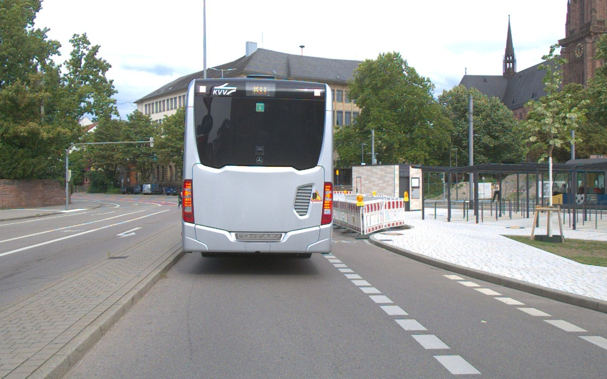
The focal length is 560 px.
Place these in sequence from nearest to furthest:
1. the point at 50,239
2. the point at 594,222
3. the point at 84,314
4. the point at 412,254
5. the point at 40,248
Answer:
1. the point at 84,314
2. the point at 412,254
3. the point at 40,248
4. the point at 50,239
5. the point at 594,222

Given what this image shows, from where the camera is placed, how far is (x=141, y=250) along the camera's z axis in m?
12.5

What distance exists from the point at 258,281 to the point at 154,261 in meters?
2.41

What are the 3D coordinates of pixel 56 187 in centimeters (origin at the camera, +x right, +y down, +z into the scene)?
(-2348, -16, 5349)

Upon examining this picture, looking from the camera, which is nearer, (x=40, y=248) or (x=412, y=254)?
(x=412, y=254)

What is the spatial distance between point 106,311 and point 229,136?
3712 millimetres

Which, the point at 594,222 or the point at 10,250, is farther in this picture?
the point at 594,222

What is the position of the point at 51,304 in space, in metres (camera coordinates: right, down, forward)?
(-2.96, 1.29, 6.61)

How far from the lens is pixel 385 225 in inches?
768

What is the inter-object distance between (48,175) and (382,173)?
3814 cm

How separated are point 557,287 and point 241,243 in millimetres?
4818

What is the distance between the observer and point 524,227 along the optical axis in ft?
74.0

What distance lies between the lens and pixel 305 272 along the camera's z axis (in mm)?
10100

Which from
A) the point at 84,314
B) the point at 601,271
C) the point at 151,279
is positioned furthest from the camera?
the point at 601,271

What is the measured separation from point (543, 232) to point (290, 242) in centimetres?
1492

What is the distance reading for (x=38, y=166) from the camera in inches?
1859

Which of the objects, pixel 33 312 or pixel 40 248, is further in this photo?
pixel 40 248

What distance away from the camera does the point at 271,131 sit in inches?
359

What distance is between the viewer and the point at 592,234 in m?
20.2

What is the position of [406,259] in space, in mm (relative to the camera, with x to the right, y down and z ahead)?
(2226, 1451, 12217)

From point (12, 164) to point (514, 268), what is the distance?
4560 cm

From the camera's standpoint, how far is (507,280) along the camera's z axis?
919cm

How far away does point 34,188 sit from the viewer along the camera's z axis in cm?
4922
